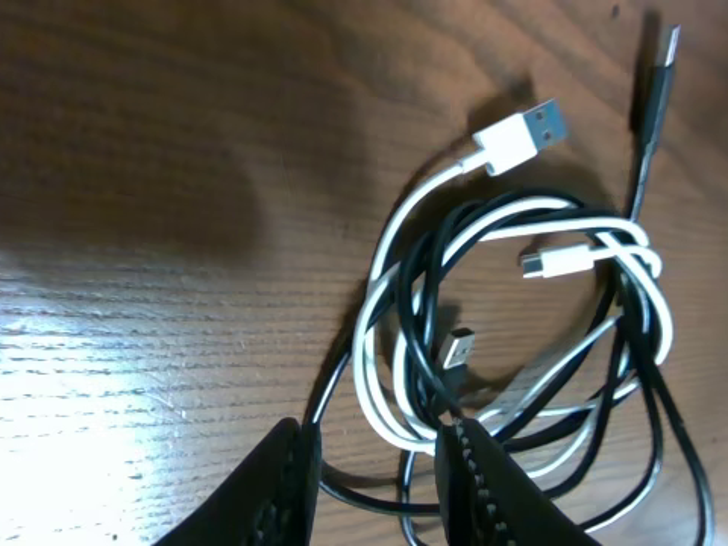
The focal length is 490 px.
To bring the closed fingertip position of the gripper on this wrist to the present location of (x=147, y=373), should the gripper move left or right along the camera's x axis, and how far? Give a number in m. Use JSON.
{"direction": "left", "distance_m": 0.054}

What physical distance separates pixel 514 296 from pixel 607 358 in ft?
0.269

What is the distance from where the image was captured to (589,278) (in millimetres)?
202

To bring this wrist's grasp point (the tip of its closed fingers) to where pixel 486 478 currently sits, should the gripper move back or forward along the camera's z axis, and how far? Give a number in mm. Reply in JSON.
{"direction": "back", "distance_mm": 24}

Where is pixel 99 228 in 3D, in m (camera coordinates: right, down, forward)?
(-0.055, -0.009, 0.104)

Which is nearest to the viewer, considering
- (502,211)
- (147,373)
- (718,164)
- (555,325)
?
(147,373)

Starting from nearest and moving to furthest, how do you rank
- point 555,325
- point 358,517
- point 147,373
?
1. point 147,373
2. point 358,517
3. point 555,325

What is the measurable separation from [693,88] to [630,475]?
0.222m

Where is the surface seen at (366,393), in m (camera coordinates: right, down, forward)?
(0.001, 0.037, 0.149)

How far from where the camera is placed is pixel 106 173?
10.2 cm

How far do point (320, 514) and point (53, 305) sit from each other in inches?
4.26

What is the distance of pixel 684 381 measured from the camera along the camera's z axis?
11.44 inches

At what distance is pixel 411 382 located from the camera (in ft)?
0.496

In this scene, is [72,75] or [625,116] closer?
[72,75]

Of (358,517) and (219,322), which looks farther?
(358,517)

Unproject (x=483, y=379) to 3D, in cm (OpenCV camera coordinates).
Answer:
(4.6, 4.1, 18.8)

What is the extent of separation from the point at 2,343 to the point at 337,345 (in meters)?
0.080

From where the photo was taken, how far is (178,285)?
117 millimetres

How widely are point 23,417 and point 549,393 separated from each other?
0.578 feet

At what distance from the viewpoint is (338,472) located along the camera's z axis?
0.164 metres

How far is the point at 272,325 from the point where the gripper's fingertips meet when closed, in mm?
50

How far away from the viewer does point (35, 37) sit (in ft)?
0.293

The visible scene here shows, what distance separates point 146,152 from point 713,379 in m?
0.361

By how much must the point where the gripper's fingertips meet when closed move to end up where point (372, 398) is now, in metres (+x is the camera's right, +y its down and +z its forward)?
(0.000, 0.005, 0.057)

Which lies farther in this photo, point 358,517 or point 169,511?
point 358,517

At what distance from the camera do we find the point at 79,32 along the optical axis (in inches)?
3.63

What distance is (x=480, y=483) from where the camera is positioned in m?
0.072
